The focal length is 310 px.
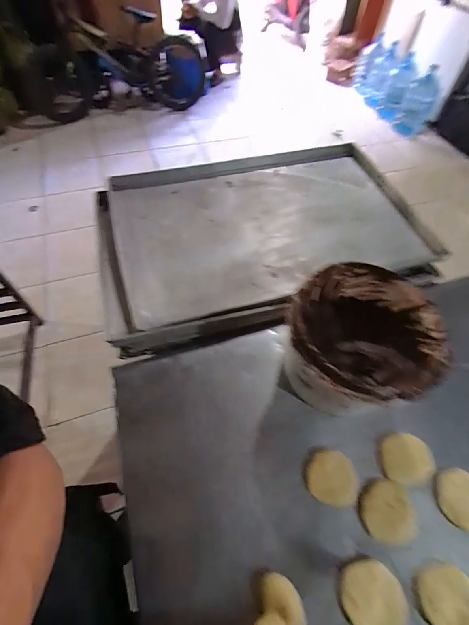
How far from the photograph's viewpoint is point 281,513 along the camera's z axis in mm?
465

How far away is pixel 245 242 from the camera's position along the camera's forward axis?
726mm

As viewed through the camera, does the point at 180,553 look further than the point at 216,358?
No

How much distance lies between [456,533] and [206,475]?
37.0 centimetres

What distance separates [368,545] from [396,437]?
0.524 ft

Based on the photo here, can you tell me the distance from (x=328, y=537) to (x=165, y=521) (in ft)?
0.766

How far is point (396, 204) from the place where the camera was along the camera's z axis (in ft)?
2.766

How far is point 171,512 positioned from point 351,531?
261mm

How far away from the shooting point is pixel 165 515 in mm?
458

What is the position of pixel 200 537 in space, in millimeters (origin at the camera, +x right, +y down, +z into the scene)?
(-49, 321, 448)

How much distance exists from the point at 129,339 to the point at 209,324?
14.8cm

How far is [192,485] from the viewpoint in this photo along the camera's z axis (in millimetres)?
485

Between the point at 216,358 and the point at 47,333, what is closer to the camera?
the point at 216,358

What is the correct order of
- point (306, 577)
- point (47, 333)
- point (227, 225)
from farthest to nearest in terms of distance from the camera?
1. point (47, 333)
2. point (227, 225)
3. point (306, 577)

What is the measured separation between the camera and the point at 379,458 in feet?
1.638

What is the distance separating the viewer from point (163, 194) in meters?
0.795

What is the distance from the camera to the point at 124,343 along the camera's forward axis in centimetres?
56.2

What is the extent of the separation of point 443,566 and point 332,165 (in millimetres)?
902

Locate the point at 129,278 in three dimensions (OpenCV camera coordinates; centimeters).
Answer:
(-22.1, -7.1, 66.0)

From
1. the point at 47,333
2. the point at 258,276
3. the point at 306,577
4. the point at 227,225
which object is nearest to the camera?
the point at 306,577

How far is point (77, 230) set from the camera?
1970mm

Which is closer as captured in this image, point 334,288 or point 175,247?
point 334,288

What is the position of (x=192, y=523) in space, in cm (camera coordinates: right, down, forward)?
(-6.1, 30.6, 45.6)
